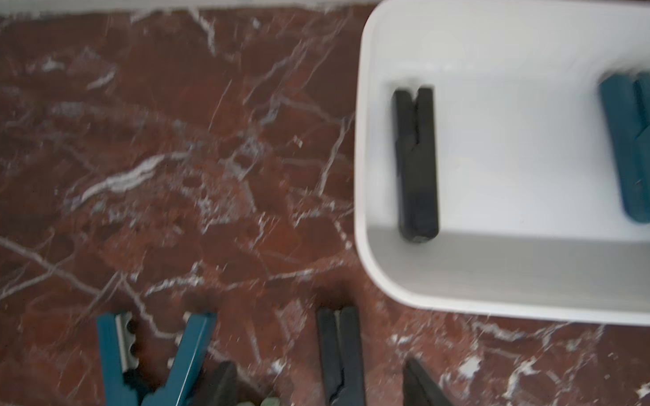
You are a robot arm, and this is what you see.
Input: dist the spot at pixel (248, 351) to the spot at pixel (62, 64)? Measure in mm.
Output: 348 mm
Input: For this image, determine the depth of the spot at pixel (532, 361). Measure in mm.
Output: 272 mm
Input: Which is closer to the camera if you compare the spot at pixel (453, 107) and the spot at pixel (156, 320)?
Output: the spot at pixel (156, 320)
Input: the depth at the spot at pixel (410, 87)? Measure in mm.
Output: 322 mm
Input: Work out how far the spot at pixel (410, 87) is from the spot at pixel (453, 107). Measure in mm.
Output: 49 mm
Input: What's the range from the camera to the spot at pixel (36, 274)? Measure in mm.
Output: 273 mm
